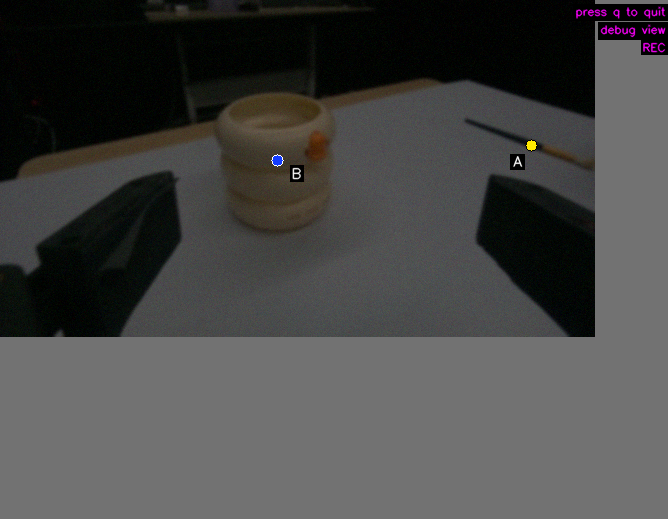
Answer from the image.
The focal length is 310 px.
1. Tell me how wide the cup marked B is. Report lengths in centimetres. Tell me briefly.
Around 9.5cm, I'd say.
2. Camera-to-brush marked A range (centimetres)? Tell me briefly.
40.5cm, roughly.
